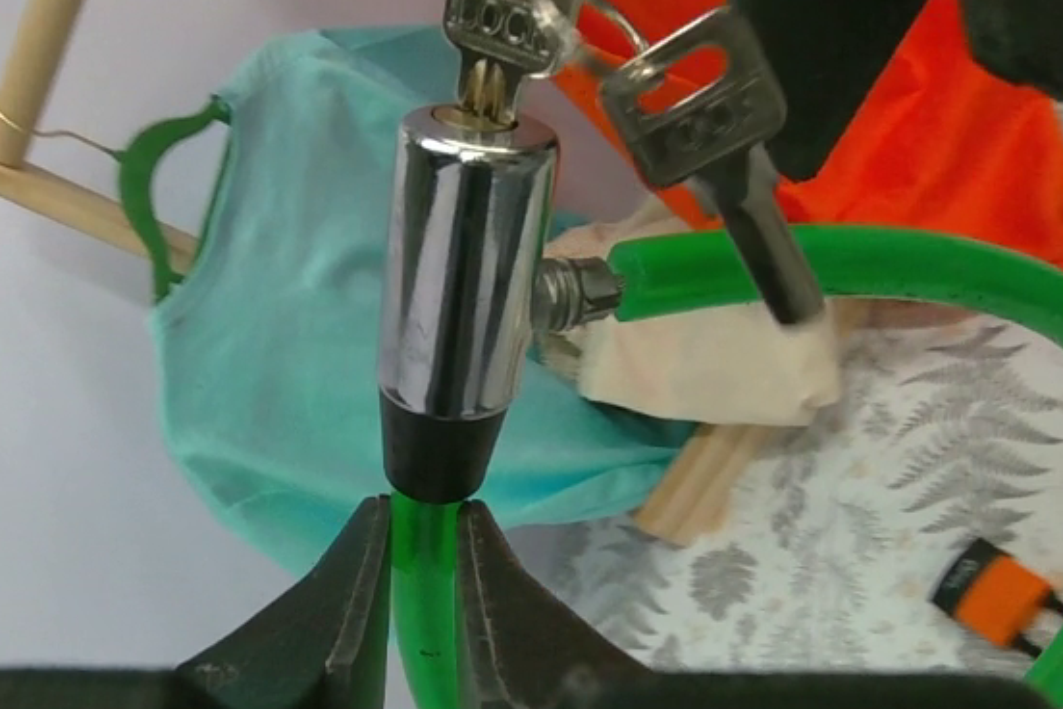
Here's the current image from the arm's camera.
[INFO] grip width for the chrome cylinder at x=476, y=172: 19 millimetres
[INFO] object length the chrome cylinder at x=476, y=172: 40 millimetres
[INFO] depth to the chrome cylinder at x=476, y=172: 99 millimetres
